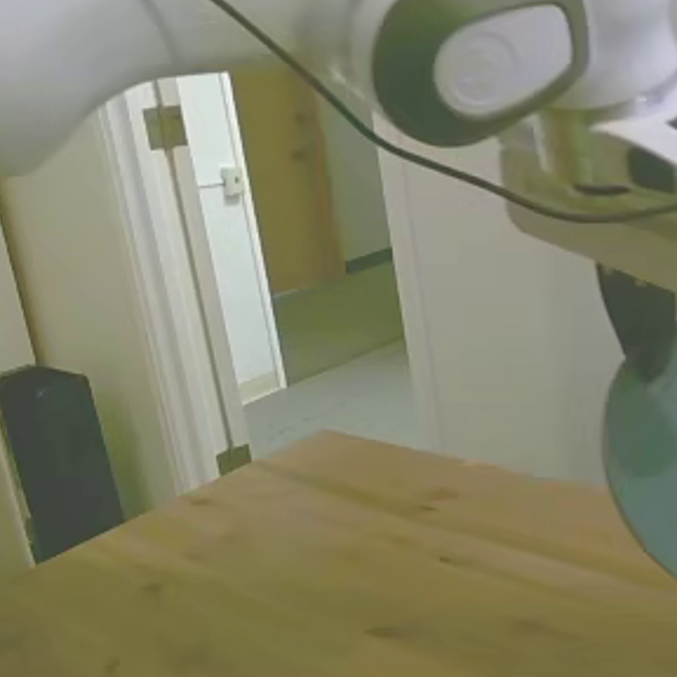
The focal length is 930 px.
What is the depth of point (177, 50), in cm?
48.8
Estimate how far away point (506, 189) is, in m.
0.631
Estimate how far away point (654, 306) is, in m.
0.594
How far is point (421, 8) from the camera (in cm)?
42.0
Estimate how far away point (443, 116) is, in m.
0.444
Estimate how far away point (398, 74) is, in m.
0.432
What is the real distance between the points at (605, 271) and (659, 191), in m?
0.114
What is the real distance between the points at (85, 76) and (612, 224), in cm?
30.4
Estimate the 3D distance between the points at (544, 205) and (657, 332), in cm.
11.2
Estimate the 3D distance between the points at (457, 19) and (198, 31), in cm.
15.5
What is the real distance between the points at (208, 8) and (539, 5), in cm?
18.0
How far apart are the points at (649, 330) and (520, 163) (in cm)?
13.7
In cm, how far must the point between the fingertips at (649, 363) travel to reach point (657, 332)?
4.0
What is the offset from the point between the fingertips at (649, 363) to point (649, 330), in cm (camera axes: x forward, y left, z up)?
-4.1, 0.9, 2.3
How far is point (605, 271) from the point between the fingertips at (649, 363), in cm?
8.2
